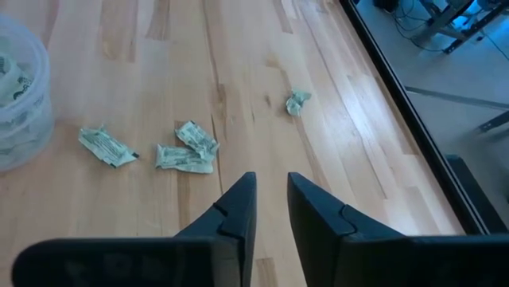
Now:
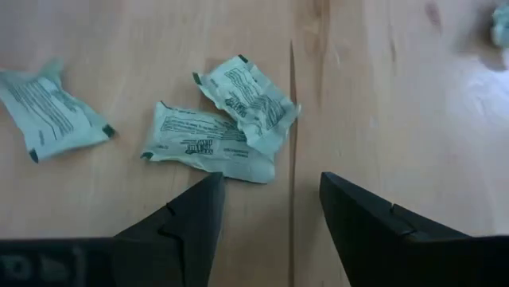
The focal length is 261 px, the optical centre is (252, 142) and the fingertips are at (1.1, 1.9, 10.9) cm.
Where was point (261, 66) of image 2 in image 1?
[200, 125]
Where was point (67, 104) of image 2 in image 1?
[117, 143]
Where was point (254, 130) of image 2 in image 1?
[202, 153]
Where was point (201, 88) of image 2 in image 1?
[177, 136]
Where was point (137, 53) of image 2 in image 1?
[141, 119]
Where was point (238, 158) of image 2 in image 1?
[198, 164]
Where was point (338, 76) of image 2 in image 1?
[232, 128]
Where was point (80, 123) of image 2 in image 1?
[125, 152]
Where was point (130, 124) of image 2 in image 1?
[144, 152]
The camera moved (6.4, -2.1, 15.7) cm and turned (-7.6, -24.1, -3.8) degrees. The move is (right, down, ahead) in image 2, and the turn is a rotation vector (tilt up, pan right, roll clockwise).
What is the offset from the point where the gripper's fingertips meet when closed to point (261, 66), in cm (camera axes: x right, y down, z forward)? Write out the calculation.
In image 1: (200, 125)
Lens distortion: small
Corrected for the turn = (200, 125) rotated by (7.6, 24.1, 3.8) degrees = (314, 89)
Shift in x = 314 - 261 = 53 px
Pixels from centre = 314 - 252 = 62 px
Depth = (focal length * move right - pixels from centre * move ahead) / shift = (261 * 6.4 - 62 * 15.7) / 53 = (1670.4 - 973.4) / 53 = 697 / 53 = 13.2 cm
Right of the camera = (x - centre x) * depth / focal length = (261 - 252) * 13.2 / 261 = 0.5 cm
Down from the camera = (y - centre y) * depth / focal length = (66 - 142) * 13.2 / 261 = -3.8 cm
Offset = (right, down, depth) - fingertips = (0.5, -3.8, 13.2) - (1.1, 1.9, 10.9) = (-0.6, -5.7, 2.3) cm
Between the fingers? no
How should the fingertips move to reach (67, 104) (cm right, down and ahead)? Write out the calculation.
In image 1: (117, 143)
Lens distortion: small
Corrected for the turn = (117, 143) rotated by (7.6, 24.1, 3.8) degrees = (238, 105)
Shift in x = 238 - 67 = 171 px
Pixels from centre = 238 - 252 = -14 px
Depth = (focal length * move right - pixels from centre * move ahead) / shift = (261 * 6.4 - (-14) * 15.7) / 171 = (1670.4 - (-219.8)) / 171 = 1890.2 / 171 = 11.1 cm
Right of the camera = (x - centre x) * depth / focal length = (67 - 252) * 11.1 / 261 = -7.9 cm
Down from the camera = (y - centre y) * depth / focal length = (104 - 142) * 11.1 / 261 = -1.6 cm
Offset = (right, down, depth) - fingertips = (-7.9, -1.6, 11.1) - (1.1, 1.9, 10.9) = (-9.0, -3.5, 0.2) cm
Between the fingers? no
